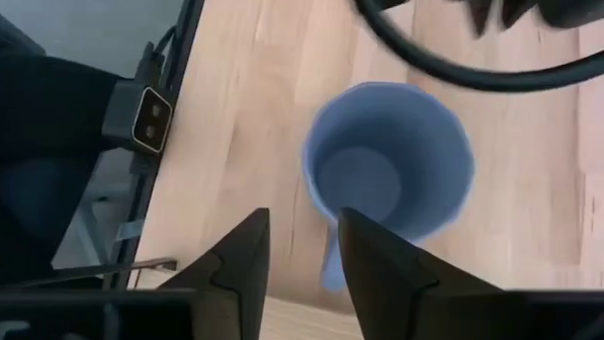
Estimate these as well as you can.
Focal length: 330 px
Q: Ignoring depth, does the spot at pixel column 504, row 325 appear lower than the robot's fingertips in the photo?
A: Yes
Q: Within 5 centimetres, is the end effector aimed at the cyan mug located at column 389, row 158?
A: No
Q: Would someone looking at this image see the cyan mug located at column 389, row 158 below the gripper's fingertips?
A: No
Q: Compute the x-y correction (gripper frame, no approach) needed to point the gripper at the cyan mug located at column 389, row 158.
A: Right 7.6 centimetres / down 3.1 centimetres
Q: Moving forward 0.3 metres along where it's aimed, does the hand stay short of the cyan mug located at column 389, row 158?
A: No
